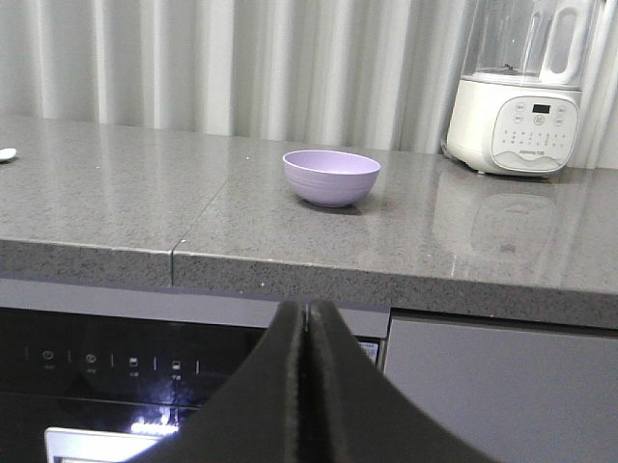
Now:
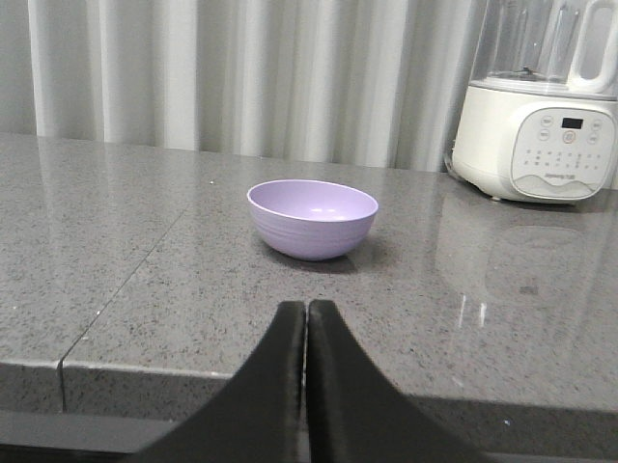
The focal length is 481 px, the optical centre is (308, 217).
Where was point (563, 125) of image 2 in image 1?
[534, 110]
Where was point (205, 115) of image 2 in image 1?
[238, 106]
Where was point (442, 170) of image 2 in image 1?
[439, 152]
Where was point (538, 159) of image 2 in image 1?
[513, 138]
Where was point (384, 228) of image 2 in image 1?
[386, 189]
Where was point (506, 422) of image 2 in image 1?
[461, 293]
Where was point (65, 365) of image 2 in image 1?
[175, 253]
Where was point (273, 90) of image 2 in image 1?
[296, 84]
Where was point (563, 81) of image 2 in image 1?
[537, 75]
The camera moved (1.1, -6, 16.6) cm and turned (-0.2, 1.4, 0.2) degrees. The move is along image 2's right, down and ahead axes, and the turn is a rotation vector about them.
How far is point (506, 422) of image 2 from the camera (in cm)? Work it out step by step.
In image 1: (461, 293)
Lens distortion: small
Without the rotation = (461, 293) rotated by (0.2, -1.4, -0.2) degrees = (448, 290)
Disparity in y = 290 − 422 = -132 px
Pixels from centre = 290 − 217 = 73 px
Depth = (focal length × move down − pixels from centre × move ahead) / disparity = (481 × (-6) − 73 × 16.6) / (-132) = (-2886 − 1211.8) / (-132) = -4097.8 / (-132) = 31.0 cm
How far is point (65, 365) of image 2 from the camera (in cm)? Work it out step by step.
In image 1: (175, 253)
Lens distortion: small
Without the rotation = (175, 253) rotated by (0.2, -1.4, -0.2) degrees = (162, 252)
Disparity in y = 252 − 365 = -113 px
Pixels from centre = 252 − 217 = 35 px
Depth = (focal length × move down − pixels from centre × move ahead) / disparity = (481 × (-6) − 35 × 16.6) / (-113) = (-2886 − 581) / (-113) = -3467 / (-113) = 30.7 cm
